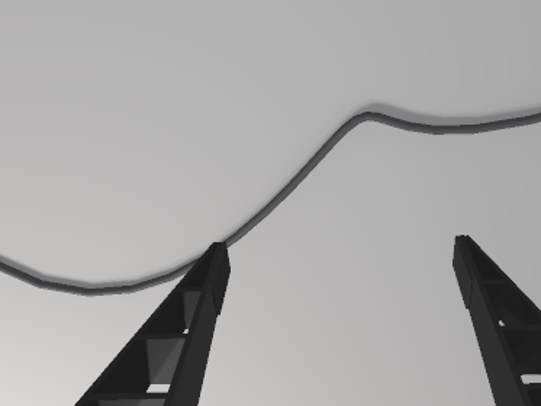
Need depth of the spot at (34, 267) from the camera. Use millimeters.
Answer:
292mm
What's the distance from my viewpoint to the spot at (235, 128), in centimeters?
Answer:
23.6cm
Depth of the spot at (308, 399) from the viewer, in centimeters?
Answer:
33.8cm
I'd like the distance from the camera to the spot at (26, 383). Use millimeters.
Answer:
344mm
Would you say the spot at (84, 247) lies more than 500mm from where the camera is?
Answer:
nope
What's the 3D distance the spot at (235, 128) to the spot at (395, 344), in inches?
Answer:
6.4in
